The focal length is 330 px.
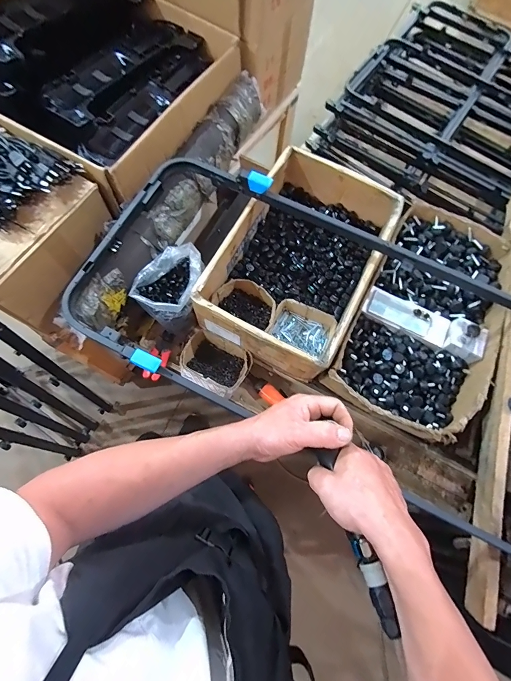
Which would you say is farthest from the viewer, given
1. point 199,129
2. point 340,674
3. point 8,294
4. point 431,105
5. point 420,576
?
point 431,105

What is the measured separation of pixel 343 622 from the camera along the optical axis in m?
1.160

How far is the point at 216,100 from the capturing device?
2.991 ft

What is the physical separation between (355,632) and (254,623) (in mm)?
1122

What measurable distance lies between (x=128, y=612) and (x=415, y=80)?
2278 millimetres

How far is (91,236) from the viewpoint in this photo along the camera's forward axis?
811mm

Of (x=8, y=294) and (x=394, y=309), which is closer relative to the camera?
(x=8, y=294)

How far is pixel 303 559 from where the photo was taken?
1324 mm

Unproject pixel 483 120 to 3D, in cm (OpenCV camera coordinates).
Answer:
(120.8, -116.6, 172.6)

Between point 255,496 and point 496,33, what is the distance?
2.560 metres

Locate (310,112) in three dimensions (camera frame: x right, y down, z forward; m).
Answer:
(0.335, -1.389, 1.984)

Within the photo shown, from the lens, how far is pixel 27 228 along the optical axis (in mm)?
714

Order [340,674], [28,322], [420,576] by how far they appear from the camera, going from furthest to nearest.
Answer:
[340,674] → [28,322] → [420,576]

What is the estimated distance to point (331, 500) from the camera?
1.164 feet

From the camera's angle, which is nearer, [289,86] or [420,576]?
[420,576]

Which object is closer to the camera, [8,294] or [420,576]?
[420,576]

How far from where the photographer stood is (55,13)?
0.849 metres

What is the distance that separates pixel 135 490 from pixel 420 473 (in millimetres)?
750

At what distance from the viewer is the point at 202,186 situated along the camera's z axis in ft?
2.730

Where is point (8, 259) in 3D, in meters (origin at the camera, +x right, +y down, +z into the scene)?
(-0.519, -0.170, 0.684)

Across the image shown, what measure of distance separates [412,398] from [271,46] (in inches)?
41.23

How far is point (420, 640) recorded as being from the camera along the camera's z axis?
28.6cm

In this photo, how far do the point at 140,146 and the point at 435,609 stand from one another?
36.95 inches
